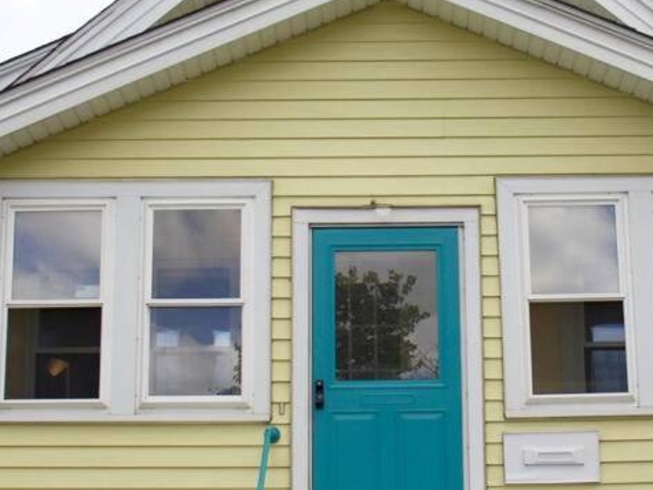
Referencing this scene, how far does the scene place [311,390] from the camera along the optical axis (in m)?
10.1

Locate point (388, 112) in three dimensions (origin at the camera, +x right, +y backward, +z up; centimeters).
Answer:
(43, -1062, 91)

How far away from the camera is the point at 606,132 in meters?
10.5

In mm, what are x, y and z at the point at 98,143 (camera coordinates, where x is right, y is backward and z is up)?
(-1536, -10637, 682)

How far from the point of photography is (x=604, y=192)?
10422 millimetres

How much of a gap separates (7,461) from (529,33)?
4.43 m

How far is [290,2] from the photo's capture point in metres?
10.4

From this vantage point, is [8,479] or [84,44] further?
[84,44]

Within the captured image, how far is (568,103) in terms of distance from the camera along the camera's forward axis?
34.8 feet

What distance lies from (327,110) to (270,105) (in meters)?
0.40

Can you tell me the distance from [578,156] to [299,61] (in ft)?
6.67

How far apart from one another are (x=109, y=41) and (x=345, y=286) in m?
3.12

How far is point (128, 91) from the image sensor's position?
1054 cm

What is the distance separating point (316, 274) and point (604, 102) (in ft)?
7.60

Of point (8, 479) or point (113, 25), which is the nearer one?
point (8, 479)

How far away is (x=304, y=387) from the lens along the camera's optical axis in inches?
399

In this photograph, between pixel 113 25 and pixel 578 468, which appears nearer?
pixel 578 468

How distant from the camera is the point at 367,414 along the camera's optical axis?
1011 cm

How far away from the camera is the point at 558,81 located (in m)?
10.6

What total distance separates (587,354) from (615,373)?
0.22 metres

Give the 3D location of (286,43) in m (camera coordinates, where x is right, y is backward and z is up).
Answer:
(-0.27, -10.79, 1.39)
